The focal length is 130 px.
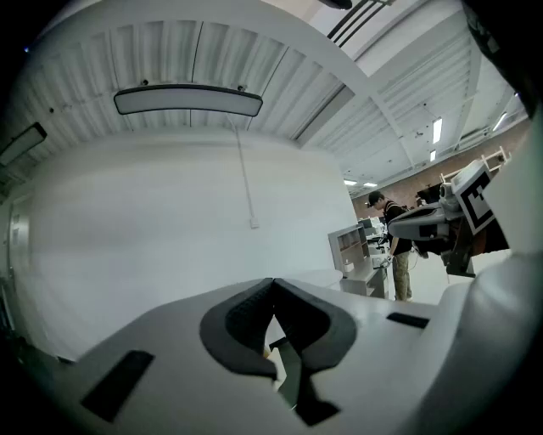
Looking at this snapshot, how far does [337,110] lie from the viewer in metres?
1.210

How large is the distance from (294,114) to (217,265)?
6.444 ft

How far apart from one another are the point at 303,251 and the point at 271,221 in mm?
516

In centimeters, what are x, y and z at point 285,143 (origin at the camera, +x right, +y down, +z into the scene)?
(21.5, -110.1, 177.0)

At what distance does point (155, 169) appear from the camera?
0.924 m

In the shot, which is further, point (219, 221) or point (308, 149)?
point (308, 149)

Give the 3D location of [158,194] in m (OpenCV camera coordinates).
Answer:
(-0.996, -0.194, 0.905)

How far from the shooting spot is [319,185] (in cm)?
185.8

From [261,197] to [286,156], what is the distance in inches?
30.80

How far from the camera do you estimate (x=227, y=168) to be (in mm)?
1264

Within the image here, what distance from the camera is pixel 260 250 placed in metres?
1.212

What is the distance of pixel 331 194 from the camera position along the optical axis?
1.960m

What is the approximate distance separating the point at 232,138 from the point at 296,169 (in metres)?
0.942

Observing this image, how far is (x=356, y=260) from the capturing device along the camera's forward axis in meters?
1.765

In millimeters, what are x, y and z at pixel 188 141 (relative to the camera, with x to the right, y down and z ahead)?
(-891, -809, 1128)

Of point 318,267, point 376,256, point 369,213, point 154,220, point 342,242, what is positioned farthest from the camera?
point 369,213

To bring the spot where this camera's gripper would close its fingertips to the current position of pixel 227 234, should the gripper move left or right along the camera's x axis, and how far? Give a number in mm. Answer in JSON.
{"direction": "left", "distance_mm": 398}

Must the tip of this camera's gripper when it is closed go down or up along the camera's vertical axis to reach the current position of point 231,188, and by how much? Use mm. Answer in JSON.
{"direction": "up", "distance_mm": 333}

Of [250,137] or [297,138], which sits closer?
[250,137]

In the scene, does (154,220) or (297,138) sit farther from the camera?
(297,138)

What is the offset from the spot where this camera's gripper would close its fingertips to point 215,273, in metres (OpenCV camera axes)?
(-0.477, 0.438, 0.874)

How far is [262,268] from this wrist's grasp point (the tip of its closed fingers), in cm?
116.0

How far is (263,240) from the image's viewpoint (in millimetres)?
1250

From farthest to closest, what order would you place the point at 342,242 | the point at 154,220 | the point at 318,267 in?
the point at 342,242 > the point at 318,267 > the point at 154,220

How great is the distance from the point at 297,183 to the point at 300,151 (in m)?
0.635

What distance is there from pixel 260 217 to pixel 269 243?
28.3cm

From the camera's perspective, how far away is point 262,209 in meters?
1.331
